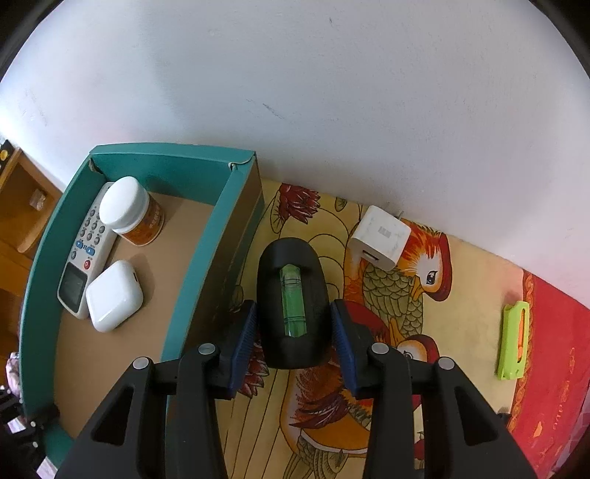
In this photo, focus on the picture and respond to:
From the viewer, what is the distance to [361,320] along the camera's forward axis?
0.13 m

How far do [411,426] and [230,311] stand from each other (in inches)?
4.61

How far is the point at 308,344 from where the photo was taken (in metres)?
0.10

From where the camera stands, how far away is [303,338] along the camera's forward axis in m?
0.10

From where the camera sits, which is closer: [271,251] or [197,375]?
[197,375]

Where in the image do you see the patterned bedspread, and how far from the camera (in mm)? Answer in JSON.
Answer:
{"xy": [387, 302], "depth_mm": 136}

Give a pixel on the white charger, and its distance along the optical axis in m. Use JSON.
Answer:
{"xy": [380, 240], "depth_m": 0.138}

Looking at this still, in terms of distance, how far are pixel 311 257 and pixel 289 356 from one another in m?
0.05

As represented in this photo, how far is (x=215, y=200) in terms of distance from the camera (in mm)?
152

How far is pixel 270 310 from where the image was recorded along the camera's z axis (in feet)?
0.35

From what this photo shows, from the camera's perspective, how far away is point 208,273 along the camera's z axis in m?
0.09

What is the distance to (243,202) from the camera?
0.377 ft

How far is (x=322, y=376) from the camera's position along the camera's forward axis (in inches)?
4.67

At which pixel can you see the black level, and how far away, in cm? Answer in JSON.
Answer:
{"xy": [293, 302], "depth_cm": 10.5}

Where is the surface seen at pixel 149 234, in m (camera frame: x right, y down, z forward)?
(-0.107, -0.010, 0.142)

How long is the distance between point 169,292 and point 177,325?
0.211 feet

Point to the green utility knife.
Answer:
[513, 341]

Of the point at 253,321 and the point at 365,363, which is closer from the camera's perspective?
the point at 365,363

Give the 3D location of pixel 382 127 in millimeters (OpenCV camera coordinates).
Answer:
(50, -69, 110)

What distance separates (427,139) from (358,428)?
0.18m
